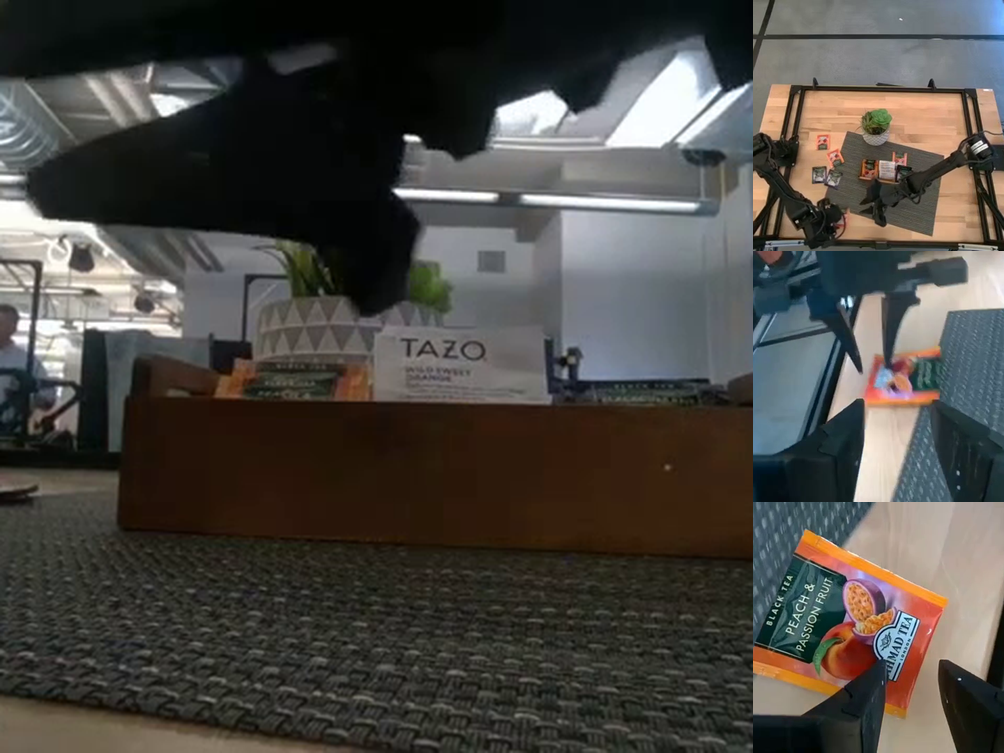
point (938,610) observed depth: 0.120 metres
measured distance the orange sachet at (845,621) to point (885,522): 0.058 metres
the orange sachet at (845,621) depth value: 0.107 metres
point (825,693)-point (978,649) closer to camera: point (825,693)
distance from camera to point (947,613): 0.127 metres
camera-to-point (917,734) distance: 0.115 metres
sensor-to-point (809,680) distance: 0.103 metres
